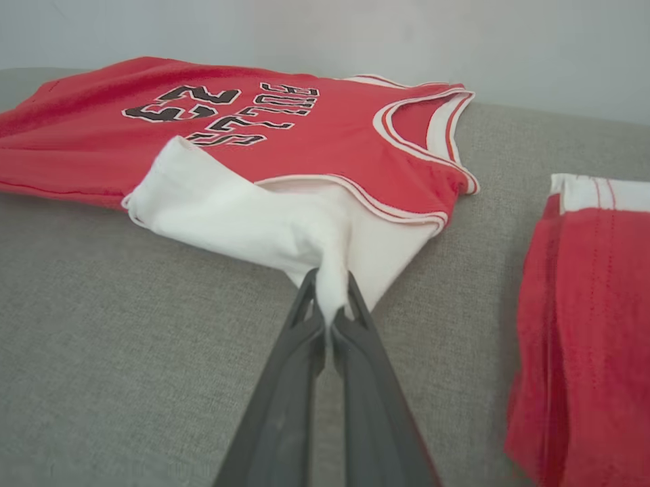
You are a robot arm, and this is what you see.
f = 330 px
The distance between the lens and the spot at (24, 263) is 201 mm.
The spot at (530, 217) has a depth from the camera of 189 mm.
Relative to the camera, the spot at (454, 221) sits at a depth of 191 mm.
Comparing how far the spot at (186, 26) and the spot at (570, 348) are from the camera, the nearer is the spot at (570, 348).
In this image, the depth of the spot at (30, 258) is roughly 203 mm.
